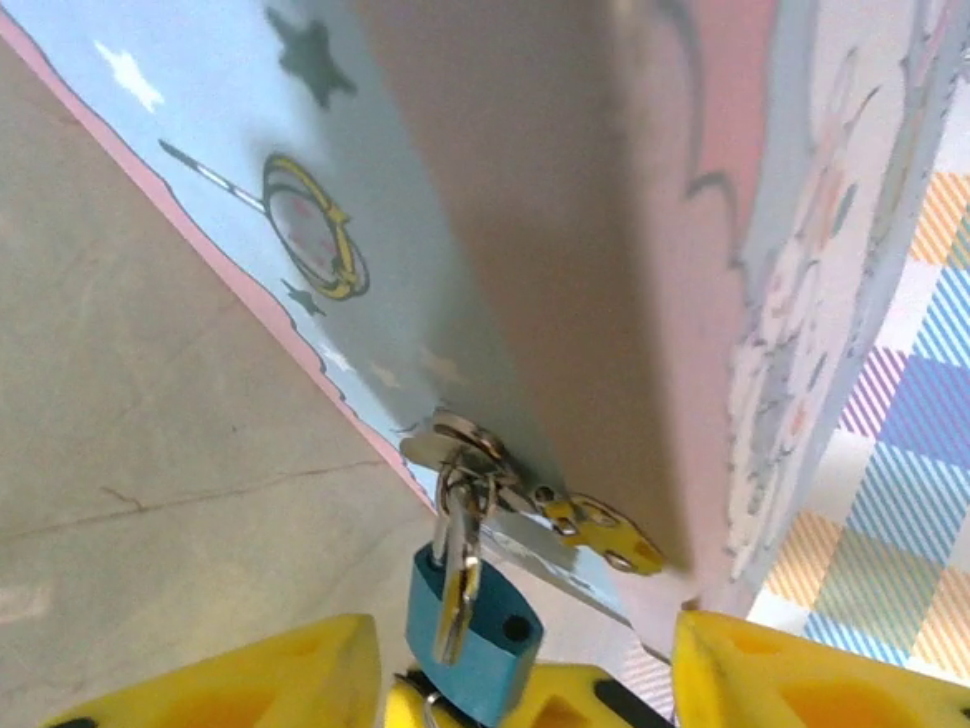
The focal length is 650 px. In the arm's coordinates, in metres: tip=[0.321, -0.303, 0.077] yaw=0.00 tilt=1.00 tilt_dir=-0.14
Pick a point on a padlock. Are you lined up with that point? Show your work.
Padlock: pixel (471, 637)
Where the gripper would land if lowered vertically: (441, 601)
Offset right in the image ≈ 0.003 m
Offset up in the image ≈ -0.008 m
Image right, in the arm's axes = (cos(yaw), sin(yaw)) = (cos(0.00), sin(0.00)) = (1.000, 0.000)
Image up, in the arm's axes = (-sin(yaw), cos(yaw)) = (0.000, 1.000)
Move = offset right × image right + offset up × image up = 0.003 × (1.000, 0.000) + (-0.008) × (0.000, 1.000) = (0.003, -0.008) m
Target = tip + move = (0.321, -0.303) + (0.003, -0.008) = (0.324, -0.311) m
Length of the move = √(0.003² + (-0.008)²) = 0.009 m
Lined up (within 0.02 m)? 0.009 < 0.02, so yes
